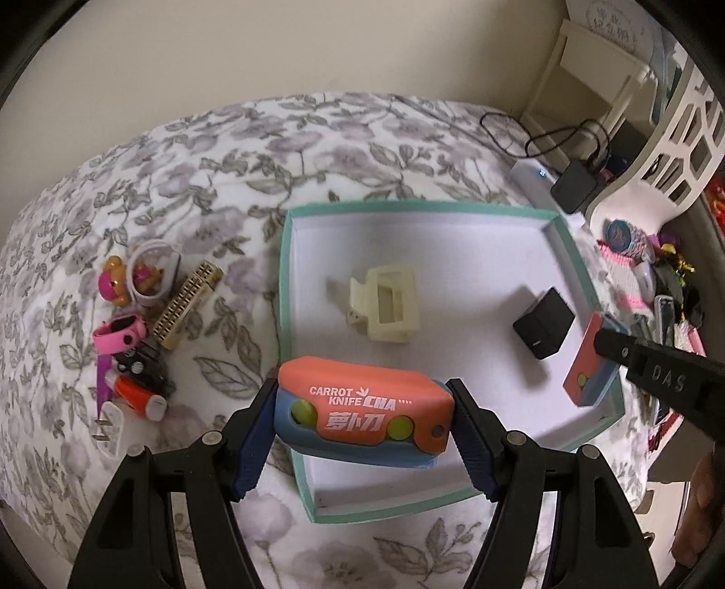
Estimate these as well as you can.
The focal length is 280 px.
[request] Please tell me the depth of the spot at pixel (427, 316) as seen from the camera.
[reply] Approximately 21.4 cm.
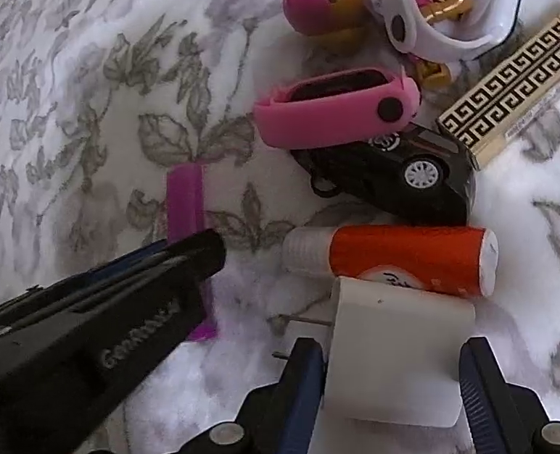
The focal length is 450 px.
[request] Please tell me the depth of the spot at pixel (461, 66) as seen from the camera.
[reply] Approximately 15.8 cm.
